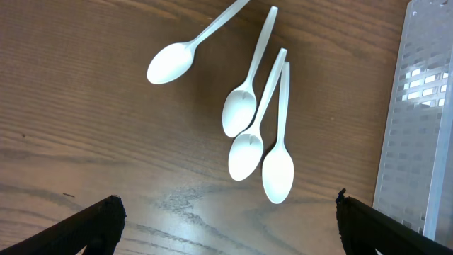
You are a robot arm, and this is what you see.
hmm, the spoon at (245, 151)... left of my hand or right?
For the spoon at (245, 151), it's right.

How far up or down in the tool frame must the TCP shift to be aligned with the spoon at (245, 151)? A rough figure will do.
The gripper should go 7 centimetres down.

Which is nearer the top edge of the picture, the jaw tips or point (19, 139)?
Point (19, 139) is nearer the top of the picture than the jaw tips.

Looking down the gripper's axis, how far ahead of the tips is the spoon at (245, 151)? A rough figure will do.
16 centimetres or so.

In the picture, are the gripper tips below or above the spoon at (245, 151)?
In the picture, the gripper tips are below the spoon at (245, 151).

